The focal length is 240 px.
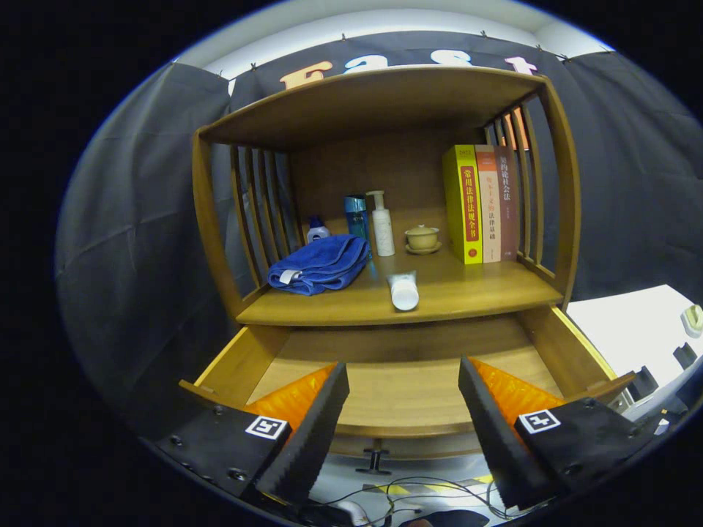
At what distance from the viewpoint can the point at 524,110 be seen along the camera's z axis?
22.5 centimetres

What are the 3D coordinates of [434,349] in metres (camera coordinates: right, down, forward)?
(0.143, 0.179, 0.378)

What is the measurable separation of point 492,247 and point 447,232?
0.185 metres

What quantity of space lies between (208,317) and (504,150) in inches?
38.14

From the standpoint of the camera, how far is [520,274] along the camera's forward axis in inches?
13.24

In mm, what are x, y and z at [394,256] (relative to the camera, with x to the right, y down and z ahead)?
(108, -21, 595)

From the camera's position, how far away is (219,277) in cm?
34.6

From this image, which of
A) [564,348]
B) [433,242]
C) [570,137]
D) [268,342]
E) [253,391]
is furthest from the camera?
[433,242]

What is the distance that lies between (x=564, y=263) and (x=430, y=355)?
0.281 m

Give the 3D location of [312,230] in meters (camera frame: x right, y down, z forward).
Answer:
(-0.109, -0.103, 0.634)

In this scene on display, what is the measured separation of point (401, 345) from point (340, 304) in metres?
0.151

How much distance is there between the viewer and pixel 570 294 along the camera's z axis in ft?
0.721

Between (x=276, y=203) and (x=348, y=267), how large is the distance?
27.4cm

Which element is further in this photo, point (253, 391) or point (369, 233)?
point (369, 233)

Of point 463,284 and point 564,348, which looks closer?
point 564,348

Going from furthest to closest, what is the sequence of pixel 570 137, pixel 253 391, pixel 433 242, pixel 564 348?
pixel 433 242, pixel 253 391, pixel 564 348, pixel 570 137

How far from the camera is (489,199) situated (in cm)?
36.5

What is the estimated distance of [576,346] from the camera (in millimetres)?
167

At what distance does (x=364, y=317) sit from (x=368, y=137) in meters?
0.492

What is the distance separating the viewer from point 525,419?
0.050 meters

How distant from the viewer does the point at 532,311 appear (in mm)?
312

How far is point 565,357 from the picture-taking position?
0.613 feet
